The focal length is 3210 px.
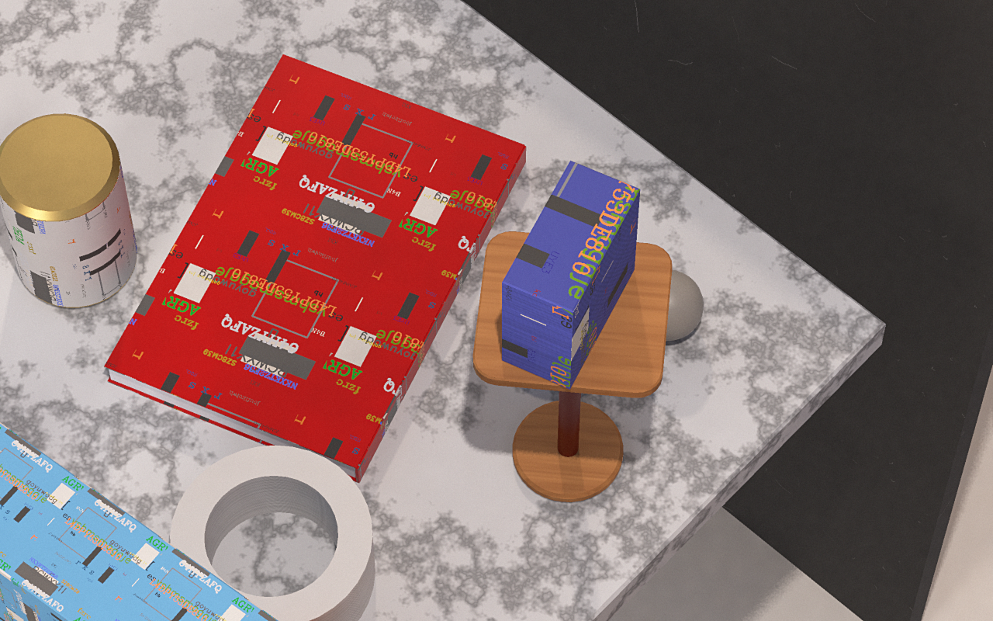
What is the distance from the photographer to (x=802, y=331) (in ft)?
6.363

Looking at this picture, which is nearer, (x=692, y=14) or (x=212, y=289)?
(x=212, y=289)

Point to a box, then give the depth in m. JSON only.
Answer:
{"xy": [569, 274], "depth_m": 1.660}

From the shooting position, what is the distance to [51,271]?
1907 mm

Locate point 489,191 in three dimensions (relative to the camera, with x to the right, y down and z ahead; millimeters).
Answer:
(-5, -73, 1965)

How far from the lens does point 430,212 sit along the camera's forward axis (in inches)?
77.09

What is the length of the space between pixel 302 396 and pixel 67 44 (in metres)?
0.308

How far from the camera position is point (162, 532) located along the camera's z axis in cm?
187.4

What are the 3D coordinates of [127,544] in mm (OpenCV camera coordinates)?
(-179, 114, 1557)

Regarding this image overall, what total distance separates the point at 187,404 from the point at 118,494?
0.224 ft

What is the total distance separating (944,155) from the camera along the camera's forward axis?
2.008m

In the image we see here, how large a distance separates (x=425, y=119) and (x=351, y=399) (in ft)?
0.657

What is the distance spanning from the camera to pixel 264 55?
2038mm

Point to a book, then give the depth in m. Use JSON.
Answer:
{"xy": [317, 265], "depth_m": 1.940}

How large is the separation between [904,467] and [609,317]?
65.9cm

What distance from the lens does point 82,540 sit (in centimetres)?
155.8

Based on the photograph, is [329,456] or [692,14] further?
[692,14]

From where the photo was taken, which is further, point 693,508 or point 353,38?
point 353,38

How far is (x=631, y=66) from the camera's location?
2230 millimetres
